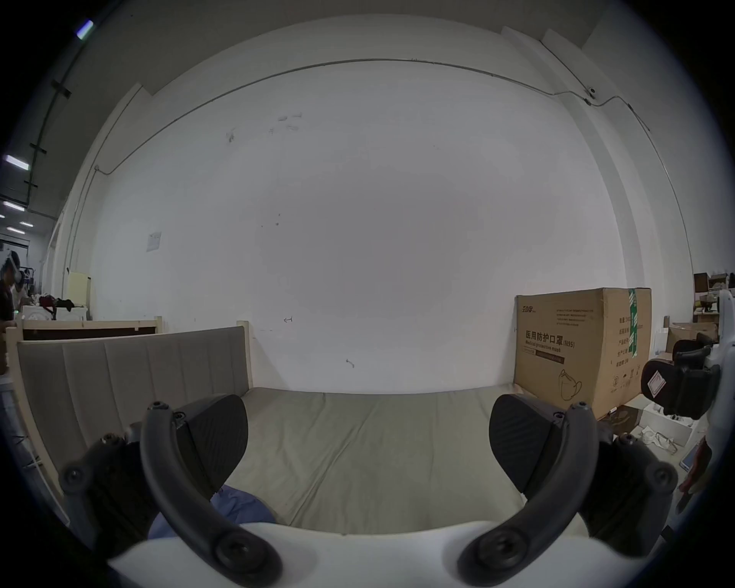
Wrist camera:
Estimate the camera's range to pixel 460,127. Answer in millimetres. 1129 mm
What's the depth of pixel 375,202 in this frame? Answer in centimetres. 113.2 cm
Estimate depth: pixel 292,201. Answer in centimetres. 116.0 cm
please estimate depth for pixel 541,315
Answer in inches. 32.3 in
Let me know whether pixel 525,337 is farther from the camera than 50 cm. Yes
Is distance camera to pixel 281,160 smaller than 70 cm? No
